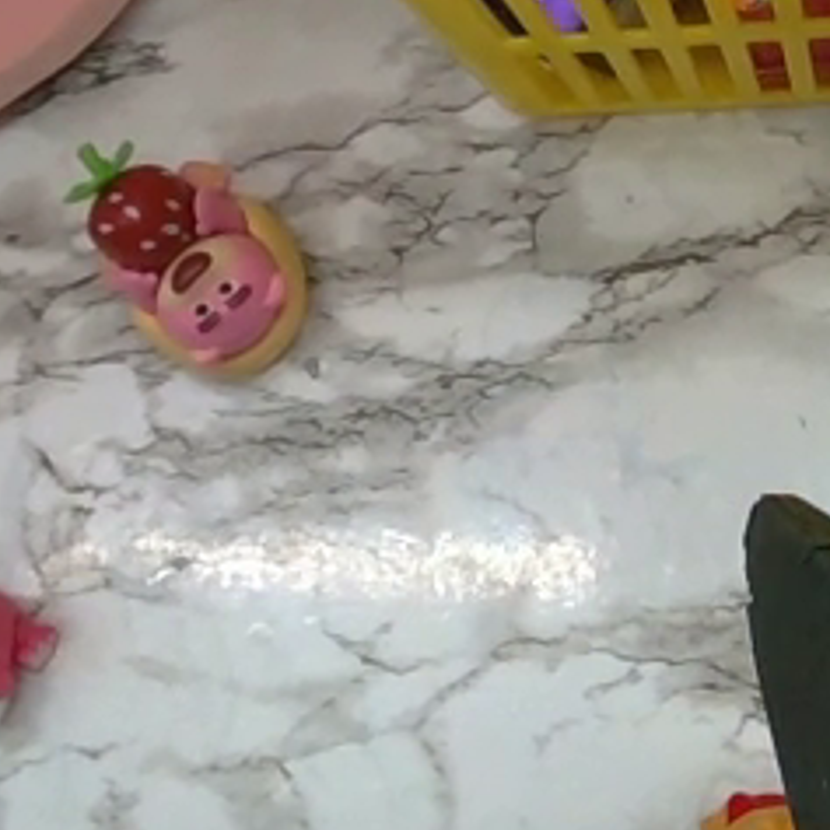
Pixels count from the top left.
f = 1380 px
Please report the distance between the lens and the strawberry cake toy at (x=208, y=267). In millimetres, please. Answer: Maybe 388 millimetres.
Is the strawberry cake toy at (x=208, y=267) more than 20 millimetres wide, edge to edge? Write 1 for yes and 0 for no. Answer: 1
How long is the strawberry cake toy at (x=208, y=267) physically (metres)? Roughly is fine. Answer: Around 0.08 metres, longest side.
